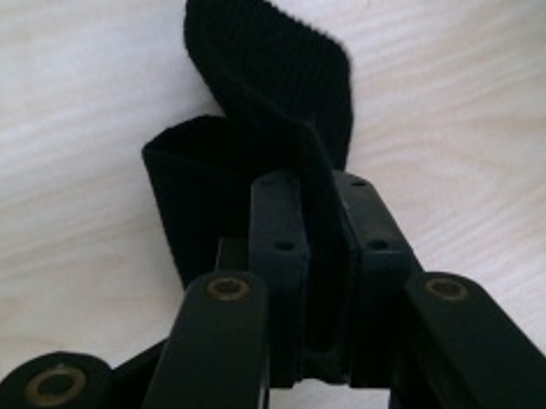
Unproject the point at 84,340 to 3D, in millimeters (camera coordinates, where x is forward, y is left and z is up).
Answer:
(180, 68, -49)

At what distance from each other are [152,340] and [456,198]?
5.08 inches

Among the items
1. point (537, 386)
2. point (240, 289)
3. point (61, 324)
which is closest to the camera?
point (537, 386)

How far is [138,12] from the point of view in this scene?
19.0 centimetres

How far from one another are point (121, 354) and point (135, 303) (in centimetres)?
1.9

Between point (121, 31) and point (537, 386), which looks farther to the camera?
point (121, 31)

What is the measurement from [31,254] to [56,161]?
3.5cm

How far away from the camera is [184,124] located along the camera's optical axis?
0.615 ft

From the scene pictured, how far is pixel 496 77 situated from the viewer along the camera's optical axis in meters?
0.205

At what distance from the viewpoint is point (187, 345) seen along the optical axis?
0.210 ft

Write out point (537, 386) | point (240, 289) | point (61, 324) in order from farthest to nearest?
point (61, 324), point (240, 289), point (537, 386)

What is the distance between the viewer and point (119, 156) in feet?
0.609

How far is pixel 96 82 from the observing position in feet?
0.611

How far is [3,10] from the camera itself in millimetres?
184

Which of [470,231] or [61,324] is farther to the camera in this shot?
[470,231]

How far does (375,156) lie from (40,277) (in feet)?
0.433

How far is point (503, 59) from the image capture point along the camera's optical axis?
206 millimetres

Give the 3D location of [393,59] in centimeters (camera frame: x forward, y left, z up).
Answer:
(20.1, -4.8, 5.8)

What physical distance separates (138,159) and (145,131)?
1.1 cm

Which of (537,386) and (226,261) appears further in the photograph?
(226,261)

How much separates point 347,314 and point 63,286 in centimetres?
12.9

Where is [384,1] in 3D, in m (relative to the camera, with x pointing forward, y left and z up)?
(0.202, -0.044, 0.081)

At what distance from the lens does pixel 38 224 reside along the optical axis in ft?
0.592
